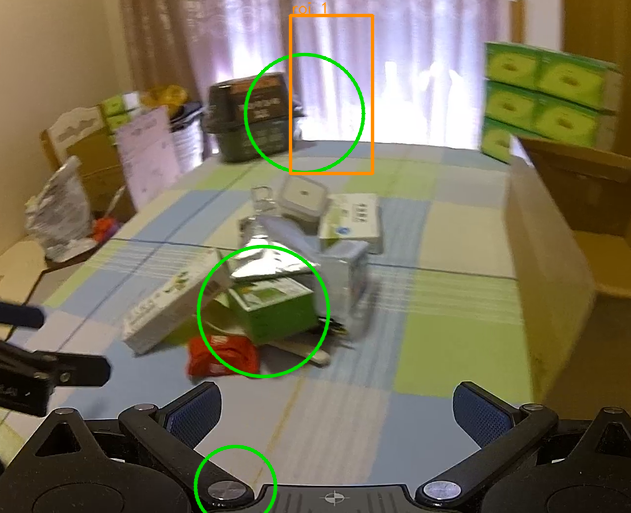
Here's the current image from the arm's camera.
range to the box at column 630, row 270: 35 cm
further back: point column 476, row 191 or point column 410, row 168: point column 410, row 168
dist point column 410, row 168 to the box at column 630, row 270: 41 cm
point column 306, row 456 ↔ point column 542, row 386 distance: 18 cm
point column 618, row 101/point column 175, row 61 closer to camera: point column 618, row 101
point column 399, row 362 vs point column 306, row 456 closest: point column 306, row 456
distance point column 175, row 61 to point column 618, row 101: 182 cm
